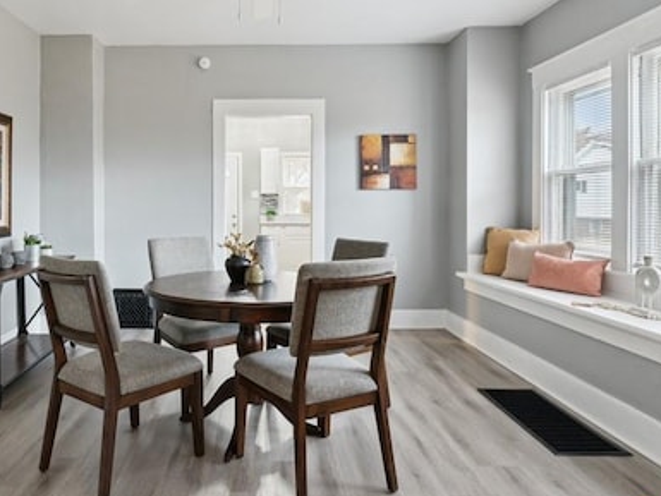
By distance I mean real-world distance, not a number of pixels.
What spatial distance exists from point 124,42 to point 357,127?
7.75 ft

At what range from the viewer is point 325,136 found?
4.58 m

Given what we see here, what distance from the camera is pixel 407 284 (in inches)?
189

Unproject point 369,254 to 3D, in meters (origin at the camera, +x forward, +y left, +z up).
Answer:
(3.06, -0.22, -0.03)

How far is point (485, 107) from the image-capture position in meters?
4.33

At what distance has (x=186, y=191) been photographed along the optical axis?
4408 millimetres

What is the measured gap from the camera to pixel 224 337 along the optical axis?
2678mm

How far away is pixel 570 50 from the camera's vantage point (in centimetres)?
362

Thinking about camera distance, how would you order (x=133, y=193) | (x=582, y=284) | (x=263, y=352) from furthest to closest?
(x=133, y=193) > (x=582, y=284) > (x=263, y=352)

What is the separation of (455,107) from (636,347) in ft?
8.48

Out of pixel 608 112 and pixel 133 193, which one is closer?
pixel 608 112

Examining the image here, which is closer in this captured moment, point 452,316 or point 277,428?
point 277,428

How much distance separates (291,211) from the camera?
781cm

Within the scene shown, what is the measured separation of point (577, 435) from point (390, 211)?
242cm

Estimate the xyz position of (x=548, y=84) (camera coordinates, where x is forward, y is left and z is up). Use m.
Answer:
(3.96, -1.63, 1.28)

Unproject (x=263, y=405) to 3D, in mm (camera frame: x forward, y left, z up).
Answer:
(2855, 416, -928)

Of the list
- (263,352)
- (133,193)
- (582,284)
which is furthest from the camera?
(133,193)

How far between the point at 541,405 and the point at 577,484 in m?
0.87

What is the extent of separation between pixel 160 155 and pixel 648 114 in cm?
367

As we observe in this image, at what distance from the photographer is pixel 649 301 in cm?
289

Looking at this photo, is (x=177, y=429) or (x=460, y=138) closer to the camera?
(x=177, y=429)

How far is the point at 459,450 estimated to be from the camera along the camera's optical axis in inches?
100

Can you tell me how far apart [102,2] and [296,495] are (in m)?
3.43
